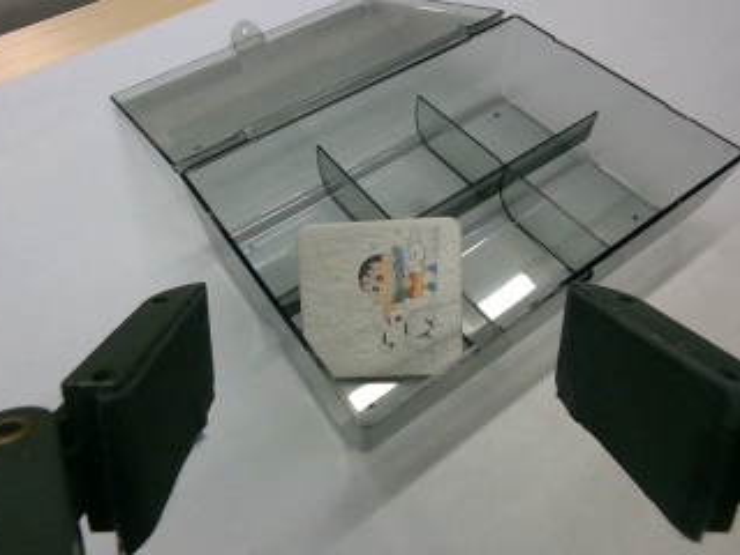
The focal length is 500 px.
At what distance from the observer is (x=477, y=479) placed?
0.580ft

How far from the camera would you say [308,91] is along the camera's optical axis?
290 mm

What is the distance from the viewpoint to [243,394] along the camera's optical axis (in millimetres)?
191

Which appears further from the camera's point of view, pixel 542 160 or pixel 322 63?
pixel 322 63

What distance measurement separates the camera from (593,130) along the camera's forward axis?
25.1 cm

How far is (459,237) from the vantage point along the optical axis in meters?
0.18

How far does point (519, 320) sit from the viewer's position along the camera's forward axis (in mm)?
159

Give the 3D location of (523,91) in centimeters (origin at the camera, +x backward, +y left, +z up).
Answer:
(-27.3, -8.2, 10.0)

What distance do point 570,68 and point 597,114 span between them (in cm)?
2.6

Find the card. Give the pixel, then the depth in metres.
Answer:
[382, 299], 0.182 metres

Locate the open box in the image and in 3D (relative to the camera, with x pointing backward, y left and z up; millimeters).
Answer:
[653,128], at (-225, -124, 65)

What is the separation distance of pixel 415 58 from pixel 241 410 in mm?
173

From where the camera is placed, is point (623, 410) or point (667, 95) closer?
point (623, 410)

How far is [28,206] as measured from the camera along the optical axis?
0.24m

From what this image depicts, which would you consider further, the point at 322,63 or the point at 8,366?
the point at 322,63

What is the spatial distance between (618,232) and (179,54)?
27.3cm

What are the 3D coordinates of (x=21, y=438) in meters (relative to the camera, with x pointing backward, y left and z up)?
(-0.058, 0.042, -0.019)

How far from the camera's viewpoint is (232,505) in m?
0.17

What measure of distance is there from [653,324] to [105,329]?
19.9 centimetres
